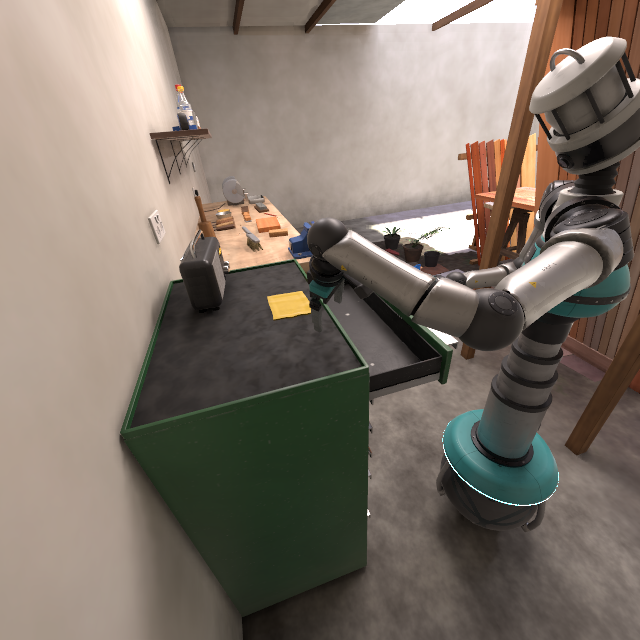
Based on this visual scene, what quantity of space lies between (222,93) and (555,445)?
5.148 meters

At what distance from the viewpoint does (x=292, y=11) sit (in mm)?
3479

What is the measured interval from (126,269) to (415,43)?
18.845ft

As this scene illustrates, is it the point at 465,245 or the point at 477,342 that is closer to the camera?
the point at 477,342

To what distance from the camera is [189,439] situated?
21.79 inches

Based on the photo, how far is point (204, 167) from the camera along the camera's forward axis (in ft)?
14.474

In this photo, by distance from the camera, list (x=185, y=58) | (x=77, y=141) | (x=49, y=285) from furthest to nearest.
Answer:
1. (x=185, y=58)
2. (x=77, y=141)
3. (x=49, y=285)

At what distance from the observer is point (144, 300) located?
770 millimetres

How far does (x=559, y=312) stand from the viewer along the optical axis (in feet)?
2.220

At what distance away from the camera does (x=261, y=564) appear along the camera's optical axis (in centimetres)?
87.0

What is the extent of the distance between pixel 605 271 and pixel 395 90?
215.83 inches

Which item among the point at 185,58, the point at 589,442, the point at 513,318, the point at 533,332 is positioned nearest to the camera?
the point at 513,318

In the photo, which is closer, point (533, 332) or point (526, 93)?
point (533, 332)

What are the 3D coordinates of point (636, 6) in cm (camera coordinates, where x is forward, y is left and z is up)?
(101.4, -107.6, 106.6)

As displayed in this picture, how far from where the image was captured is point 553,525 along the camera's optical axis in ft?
3.845

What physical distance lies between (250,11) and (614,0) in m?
3.781

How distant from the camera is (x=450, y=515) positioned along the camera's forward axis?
4.035 ft

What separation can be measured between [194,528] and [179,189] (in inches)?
67.69

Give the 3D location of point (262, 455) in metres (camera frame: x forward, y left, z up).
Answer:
(0.635, 0.122, -0.288)

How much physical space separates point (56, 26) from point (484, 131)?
6518 millimetres

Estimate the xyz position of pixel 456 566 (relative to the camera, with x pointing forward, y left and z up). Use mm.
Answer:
(1087, -498, -899)

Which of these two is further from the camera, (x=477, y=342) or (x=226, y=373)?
(x=226, y=373)

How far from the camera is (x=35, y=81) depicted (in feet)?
1.623
